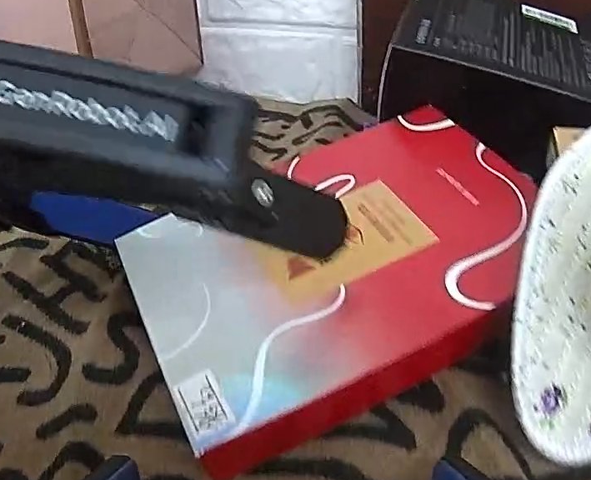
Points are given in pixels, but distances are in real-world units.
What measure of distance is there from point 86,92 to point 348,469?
0.12 m

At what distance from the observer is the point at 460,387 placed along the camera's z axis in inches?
6.83

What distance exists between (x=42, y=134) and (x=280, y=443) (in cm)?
10.3

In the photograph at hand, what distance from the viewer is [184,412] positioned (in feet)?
0.53

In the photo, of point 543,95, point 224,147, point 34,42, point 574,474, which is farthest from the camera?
point 34,42

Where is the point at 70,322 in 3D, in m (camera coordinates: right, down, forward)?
(-0.082, 0.029, 0.216)

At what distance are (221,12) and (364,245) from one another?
11.09 inches

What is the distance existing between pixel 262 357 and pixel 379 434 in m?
0.04

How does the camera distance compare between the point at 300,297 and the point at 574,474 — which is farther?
the point at 300,297

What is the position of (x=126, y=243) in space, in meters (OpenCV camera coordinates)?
(-0.061, 0.001, 0.218)

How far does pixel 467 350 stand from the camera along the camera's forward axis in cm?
17.6

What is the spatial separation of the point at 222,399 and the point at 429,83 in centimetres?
15.2

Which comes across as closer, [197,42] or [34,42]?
[34,42]

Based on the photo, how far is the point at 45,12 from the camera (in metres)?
0.32

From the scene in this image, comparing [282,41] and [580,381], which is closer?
[580,381]

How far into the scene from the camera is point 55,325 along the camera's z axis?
216mm

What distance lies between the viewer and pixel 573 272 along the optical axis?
6.43 inches

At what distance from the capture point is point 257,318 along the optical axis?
0.18m

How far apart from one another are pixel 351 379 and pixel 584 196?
0.09 metres

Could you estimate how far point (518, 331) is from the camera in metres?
0.15

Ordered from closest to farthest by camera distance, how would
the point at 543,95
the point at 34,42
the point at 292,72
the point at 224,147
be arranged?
the point at 224,147
the point at 543,95
the point at 34,42
the point at 292,72

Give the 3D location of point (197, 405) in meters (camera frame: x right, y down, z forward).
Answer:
(-0.026, 0.044, 0.162)

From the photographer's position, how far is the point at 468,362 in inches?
7.03
